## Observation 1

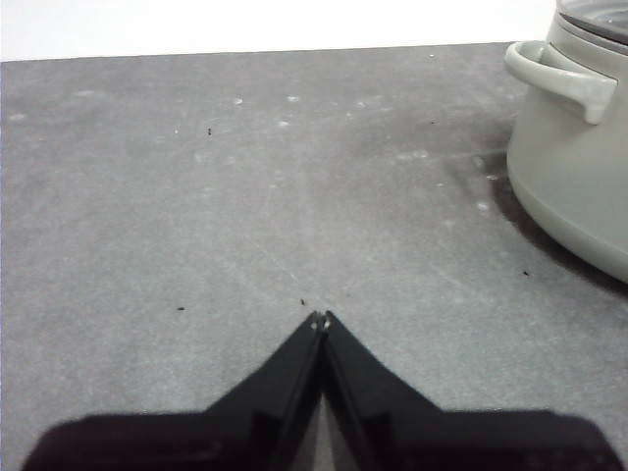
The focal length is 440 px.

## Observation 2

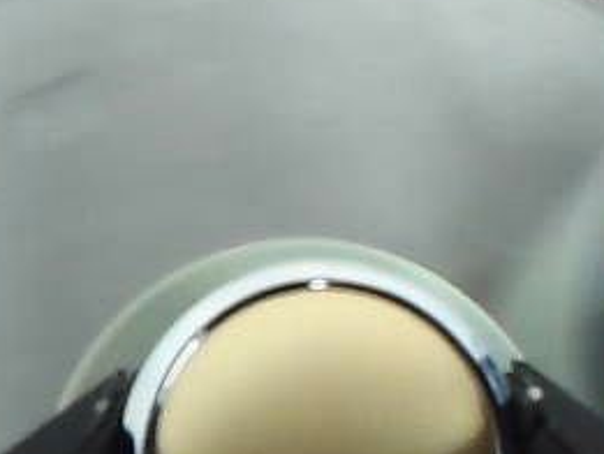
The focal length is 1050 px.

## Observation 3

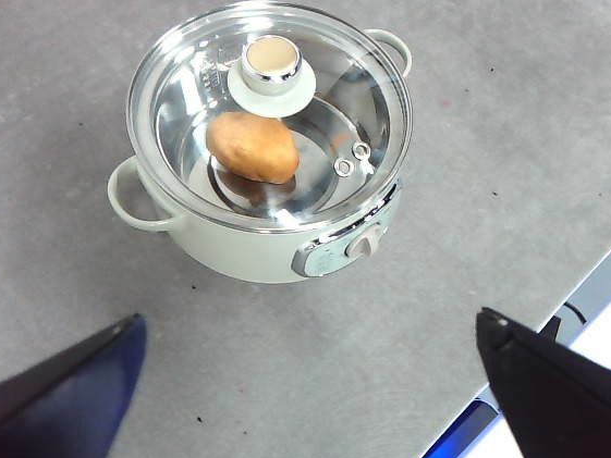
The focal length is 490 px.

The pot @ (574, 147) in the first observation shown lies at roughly 0.255 m from the camera.
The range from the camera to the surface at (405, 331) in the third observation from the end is 0.251 m.
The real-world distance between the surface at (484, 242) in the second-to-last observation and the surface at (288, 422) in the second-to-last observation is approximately 0.341 m.
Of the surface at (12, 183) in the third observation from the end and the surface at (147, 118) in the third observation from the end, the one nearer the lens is the surface at (12, 183) in the third observation from the end.
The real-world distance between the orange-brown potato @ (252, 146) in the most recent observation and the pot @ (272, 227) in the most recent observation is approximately 0.105 m.
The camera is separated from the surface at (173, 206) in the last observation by 0.391 m.
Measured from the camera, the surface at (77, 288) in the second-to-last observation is 0.427 m away.
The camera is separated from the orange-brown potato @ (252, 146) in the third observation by 0.445 m.
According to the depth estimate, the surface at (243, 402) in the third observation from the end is 0.081 m from the camera.
